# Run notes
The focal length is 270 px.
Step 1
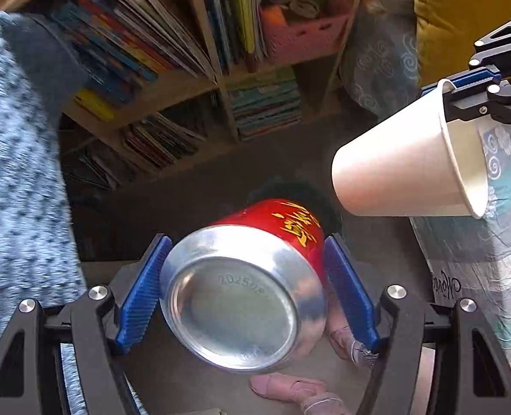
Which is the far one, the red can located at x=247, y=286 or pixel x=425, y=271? It would be pixel x=425, y=271.
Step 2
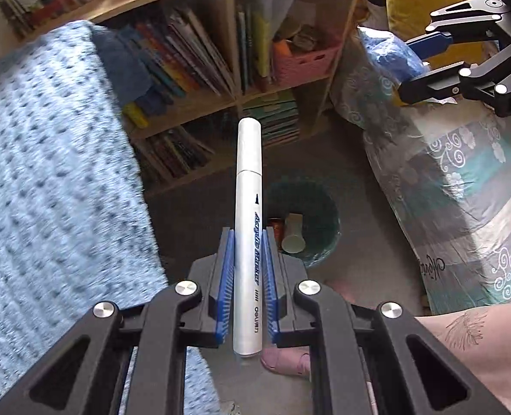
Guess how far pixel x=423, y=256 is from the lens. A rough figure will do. About 75 cm.
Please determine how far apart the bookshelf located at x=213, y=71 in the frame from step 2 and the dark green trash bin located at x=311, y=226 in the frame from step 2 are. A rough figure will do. The distance is about 55 cm.
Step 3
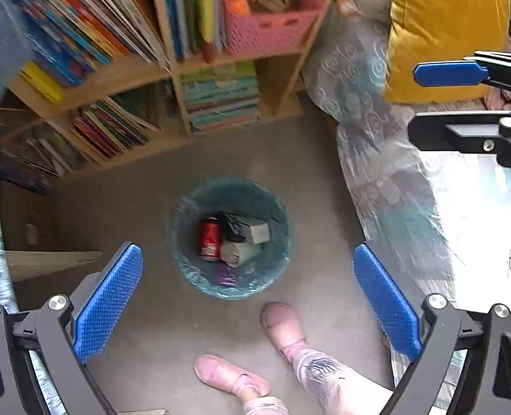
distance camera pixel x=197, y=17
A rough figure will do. Pixel x=197, y=17 sits about 35 cm away.
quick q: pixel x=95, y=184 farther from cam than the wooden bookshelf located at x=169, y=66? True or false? True
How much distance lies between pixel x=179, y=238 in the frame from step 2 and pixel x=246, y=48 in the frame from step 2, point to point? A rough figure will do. About 68 cm, straight-line.
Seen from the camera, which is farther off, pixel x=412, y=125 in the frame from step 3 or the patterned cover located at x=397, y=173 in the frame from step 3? The patterned cover located at x=397, y=173 in the frame from step 3 is the farther one.
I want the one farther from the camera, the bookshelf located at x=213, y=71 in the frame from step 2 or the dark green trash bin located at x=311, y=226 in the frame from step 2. The dark green trash bin.
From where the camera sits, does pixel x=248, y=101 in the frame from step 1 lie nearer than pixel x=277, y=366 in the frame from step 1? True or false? False
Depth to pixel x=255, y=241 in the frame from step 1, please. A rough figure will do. Estimated at 8 cm.
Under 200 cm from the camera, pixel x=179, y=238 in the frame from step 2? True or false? True
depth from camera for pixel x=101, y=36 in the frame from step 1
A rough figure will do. About 33 cm.
